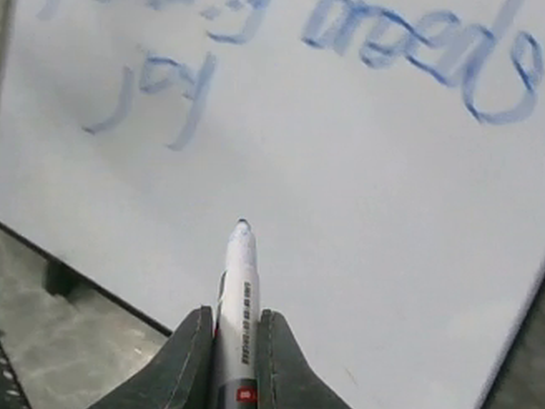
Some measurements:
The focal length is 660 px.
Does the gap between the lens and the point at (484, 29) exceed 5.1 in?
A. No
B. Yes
B
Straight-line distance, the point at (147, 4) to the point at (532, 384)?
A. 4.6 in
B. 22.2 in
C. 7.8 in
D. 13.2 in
D
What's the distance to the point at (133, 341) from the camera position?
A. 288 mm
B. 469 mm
B
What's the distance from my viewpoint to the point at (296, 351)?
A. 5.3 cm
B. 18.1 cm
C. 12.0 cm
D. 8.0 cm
C
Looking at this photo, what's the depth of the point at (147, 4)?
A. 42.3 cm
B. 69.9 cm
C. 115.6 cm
A
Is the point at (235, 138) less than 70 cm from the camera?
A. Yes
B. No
A
